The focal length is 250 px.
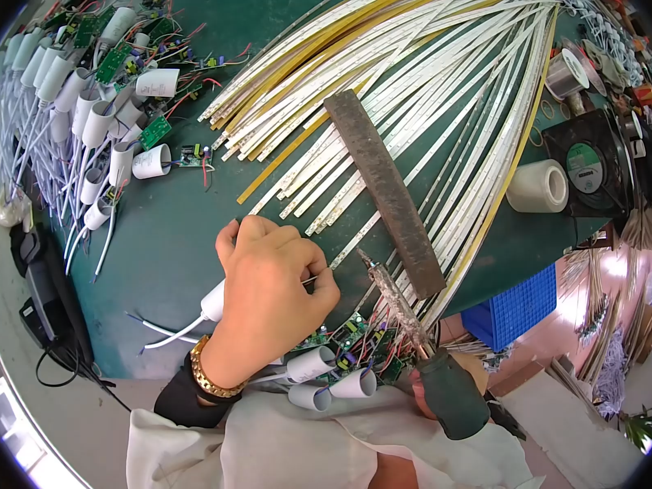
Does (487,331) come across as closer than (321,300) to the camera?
No

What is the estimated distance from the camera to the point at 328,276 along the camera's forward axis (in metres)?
0.217

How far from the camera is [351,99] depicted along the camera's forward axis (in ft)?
0.659

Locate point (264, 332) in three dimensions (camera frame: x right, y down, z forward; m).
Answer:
(-0.043, 0.061, 0.164)

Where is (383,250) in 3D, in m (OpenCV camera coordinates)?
(0.054, 0.006, 0.235)

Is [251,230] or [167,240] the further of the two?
[167,240]

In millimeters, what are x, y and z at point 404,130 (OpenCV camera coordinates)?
(77, -112, 221)

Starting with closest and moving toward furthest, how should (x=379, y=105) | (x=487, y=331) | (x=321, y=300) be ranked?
(x=321, y=300)
(x=379, y=105)
(x=487, y=331)

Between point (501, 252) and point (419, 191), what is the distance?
125 millimetres

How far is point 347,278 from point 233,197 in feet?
0.447

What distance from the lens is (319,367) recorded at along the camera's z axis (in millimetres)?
214

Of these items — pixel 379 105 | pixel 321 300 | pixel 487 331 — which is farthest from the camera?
pixel 487 331

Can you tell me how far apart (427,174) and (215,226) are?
0.711 ft

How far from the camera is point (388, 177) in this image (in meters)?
0.208

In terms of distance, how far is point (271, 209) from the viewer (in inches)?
9.12

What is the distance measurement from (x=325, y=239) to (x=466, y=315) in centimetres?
100.7

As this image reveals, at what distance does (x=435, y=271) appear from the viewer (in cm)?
21.5

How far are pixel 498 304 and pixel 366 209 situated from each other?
0.811 meters

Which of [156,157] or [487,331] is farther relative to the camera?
[487,331]

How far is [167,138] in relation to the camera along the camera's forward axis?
224mm

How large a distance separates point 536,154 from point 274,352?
36.4 cm

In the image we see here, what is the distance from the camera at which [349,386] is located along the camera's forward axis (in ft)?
0.683

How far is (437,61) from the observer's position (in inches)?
8.25
